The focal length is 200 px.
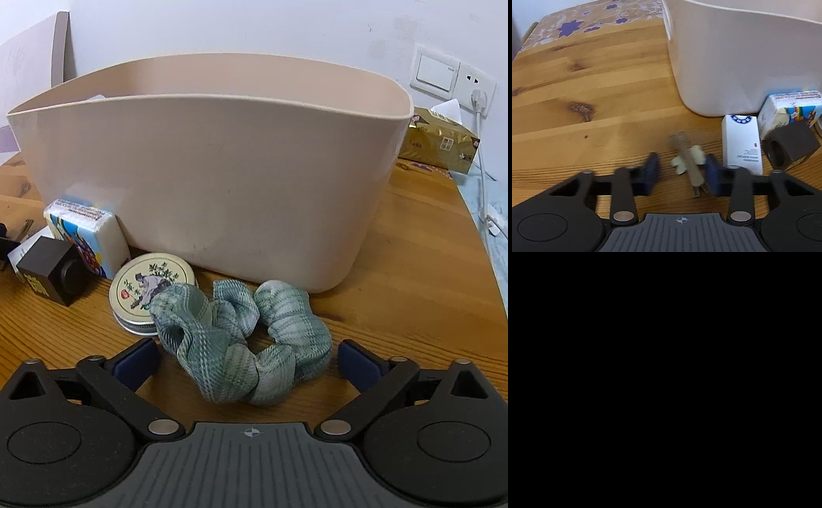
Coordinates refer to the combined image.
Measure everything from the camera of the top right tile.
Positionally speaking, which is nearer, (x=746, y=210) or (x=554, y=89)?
(x=746, y=210)

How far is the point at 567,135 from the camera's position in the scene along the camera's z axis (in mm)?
196

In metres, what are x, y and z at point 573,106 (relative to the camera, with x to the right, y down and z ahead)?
(-0.112, -0.022, 0.219)

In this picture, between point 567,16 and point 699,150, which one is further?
point 567,16

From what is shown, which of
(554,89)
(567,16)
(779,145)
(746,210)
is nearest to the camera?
(746,210)

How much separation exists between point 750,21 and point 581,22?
0.39m

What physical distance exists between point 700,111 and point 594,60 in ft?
0.60

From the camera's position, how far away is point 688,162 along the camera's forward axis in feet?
0.54

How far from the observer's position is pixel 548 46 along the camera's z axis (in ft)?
1.03

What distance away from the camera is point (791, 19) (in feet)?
0.30

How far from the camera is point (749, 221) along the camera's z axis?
5.9 centimetres

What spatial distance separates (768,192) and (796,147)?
0.08 meters

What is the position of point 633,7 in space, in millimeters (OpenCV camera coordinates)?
(-82, -264, 388)

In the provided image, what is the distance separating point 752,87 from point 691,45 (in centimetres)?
6.2

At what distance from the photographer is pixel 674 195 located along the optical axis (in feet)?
0.51

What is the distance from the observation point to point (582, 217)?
0.198ft

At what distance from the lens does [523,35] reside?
457 mm
